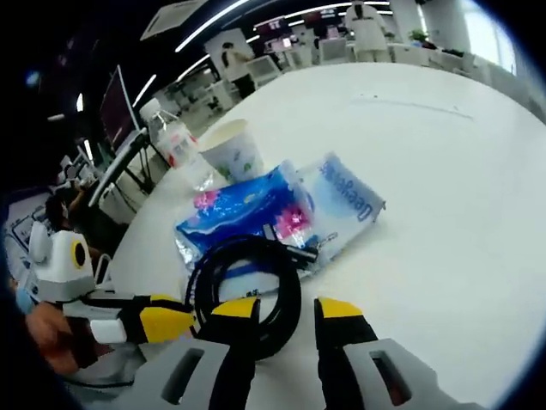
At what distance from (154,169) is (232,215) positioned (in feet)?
6.81

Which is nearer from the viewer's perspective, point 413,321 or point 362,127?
point 413,321

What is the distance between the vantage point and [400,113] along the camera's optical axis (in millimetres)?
245

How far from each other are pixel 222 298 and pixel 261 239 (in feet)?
0.23

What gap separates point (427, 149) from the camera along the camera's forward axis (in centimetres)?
17.1

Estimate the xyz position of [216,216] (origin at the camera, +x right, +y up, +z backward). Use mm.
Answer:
(-59, -11, -183)

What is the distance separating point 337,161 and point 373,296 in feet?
0.44

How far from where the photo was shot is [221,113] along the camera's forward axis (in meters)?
3.58

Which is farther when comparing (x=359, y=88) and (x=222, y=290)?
(x=359, y=88)

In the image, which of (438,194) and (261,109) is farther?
(261,109)

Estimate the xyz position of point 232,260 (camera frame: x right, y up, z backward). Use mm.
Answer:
(-39, -52, -165)

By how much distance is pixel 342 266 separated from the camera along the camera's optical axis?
5.38 inches

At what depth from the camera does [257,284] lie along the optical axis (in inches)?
5.76

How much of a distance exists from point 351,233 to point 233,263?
0.11 m

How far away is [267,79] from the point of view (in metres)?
2.20

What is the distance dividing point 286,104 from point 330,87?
0.15 m

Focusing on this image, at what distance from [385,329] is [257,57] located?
9.472 ft

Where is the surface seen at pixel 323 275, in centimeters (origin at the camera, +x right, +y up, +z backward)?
(4.1, -5.8, -13.9)

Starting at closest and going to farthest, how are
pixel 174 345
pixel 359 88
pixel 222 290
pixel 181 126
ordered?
pixel 174 345, pixel 222 290, pixel 181 126, pixel 359 88

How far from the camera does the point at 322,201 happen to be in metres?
0.18

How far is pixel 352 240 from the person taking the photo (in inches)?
5.80

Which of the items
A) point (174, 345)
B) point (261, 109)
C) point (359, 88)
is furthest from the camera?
point (261, 109)

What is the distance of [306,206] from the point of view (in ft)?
0.52
